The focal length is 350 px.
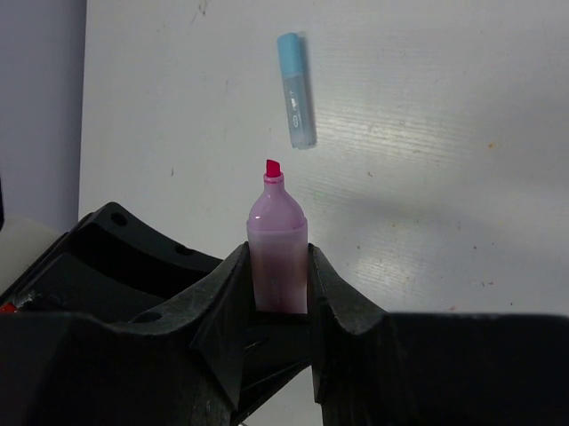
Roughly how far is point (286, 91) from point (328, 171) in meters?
0.10

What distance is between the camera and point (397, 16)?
322mm

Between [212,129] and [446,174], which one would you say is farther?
[212,129]

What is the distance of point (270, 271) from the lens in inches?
5.47

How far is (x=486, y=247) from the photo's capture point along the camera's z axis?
0.998 ft

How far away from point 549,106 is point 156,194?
46.5cm

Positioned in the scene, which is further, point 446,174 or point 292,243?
point 446,174

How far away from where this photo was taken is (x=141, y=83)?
49.5cm

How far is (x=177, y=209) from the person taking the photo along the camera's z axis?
0.48m

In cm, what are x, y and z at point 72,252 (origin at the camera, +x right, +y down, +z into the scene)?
(-9.2, 1.7, 14.5)

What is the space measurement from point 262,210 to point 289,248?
0.02 meters

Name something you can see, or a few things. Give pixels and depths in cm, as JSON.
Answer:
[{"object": "light blue pen", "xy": [296, 88], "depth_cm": 36.4}]

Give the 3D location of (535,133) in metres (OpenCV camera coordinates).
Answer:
(0.197, -0.063, 0.280)

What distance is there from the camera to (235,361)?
10.2 centimetres

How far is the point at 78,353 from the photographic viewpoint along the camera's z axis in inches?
1.37

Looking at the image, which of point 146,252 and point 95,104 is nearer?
point 146,252

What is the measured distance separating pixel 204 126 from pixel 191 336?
16.39 inches

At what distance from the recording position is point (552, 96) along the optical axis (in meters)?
0.27
